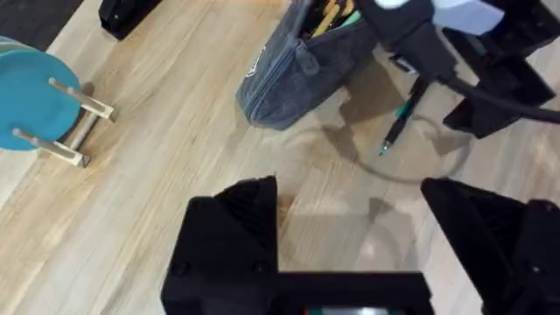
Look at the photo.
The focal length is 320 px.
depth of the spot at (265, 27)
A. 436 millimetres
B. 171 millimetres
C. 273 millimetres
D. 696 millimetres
A
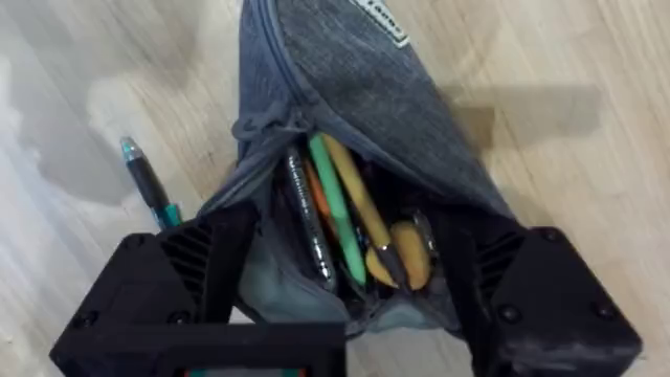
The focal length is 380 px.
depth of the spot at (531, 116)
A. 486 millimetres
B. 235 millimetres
B
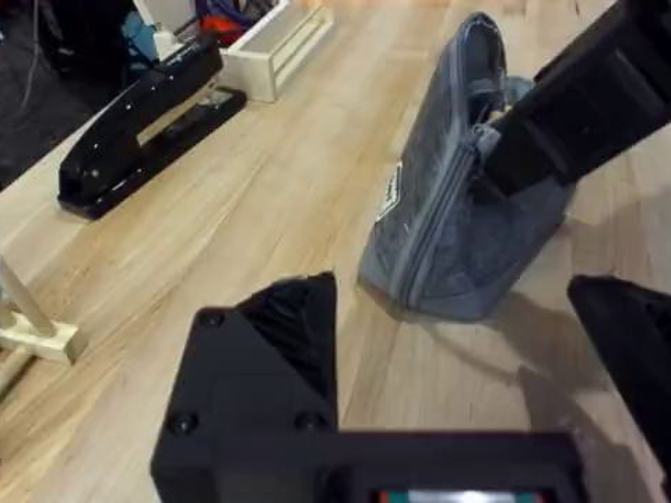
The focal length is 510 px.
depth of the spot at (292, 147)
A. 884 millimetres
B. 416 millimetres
B
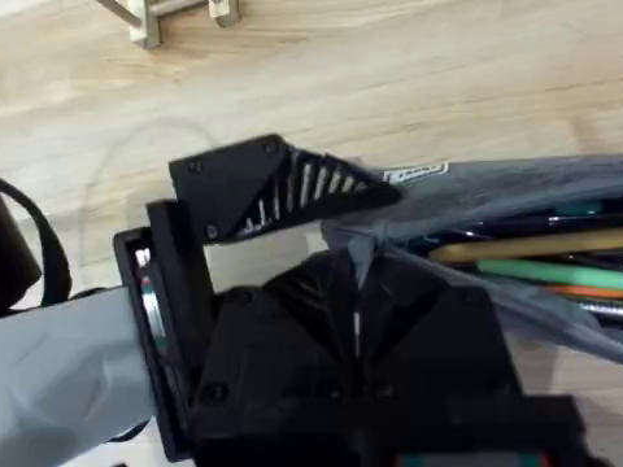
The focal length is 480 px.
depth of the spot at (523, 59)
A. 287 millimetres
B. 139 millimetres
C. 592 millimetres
A
